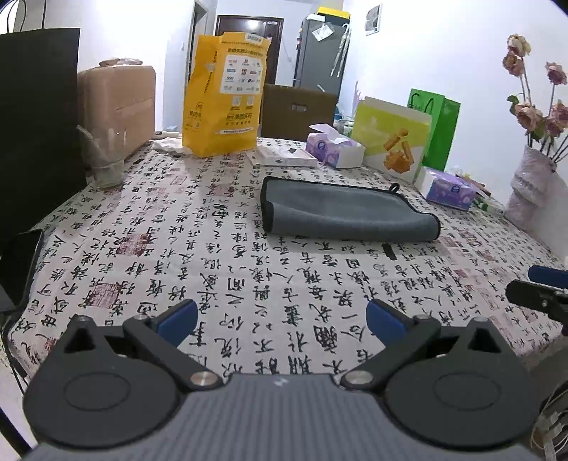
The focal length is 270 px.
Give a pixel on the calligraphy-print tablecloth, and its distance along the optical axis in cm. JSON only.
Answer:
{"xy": [212, 269], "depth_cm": 28.2}

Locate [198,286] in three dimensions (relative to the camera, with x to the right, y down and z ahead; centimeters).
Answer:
(-8.5, 5.1, 25.8)

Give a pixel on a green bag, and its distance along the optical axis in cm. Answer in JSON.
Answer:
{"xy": [435, 128], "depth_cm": 60.1}

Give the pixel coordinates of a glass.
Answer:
[105,166]

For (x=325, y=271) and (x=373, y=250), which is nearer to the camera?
(x=325, y=271)

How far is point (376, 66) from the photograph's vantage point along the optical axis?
182.4 cm

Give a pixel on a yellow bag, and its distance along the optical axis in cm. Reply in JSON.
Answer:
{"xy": [225, 95], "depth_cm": 51.1}

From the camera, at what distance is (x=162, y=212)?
36.6 centimetres

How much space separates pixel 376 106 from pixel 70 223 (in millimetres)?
729

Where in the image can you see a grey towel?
[340, 216]

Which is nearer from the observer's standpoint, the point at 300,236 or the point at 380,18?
the point at 300,236

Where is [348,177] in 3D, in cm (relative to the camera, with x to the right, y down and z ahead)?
(15.1, -13.4, 58.7)

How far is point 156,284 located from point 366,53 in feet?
8.70

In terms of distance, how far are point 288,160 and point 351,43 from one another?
2801mm

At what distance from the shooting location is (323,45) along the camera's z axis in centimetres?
248.6

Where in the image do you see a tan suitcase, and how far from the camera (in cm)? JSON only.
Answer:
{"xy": [117, 103], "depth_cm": 41.7}

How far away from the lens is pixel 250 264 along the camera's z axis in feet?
0.98

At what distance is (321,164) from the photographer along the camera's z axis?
0.64m

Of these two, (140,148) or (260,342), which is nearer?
(260,342)

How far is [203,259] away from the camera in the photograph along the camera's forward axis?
0.956 feet

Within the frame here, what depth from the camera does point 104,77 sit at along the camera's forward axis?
1.164 ft

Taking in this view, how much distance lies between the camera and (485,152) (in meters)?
0.80

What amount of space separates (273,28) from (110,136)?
4630 mm
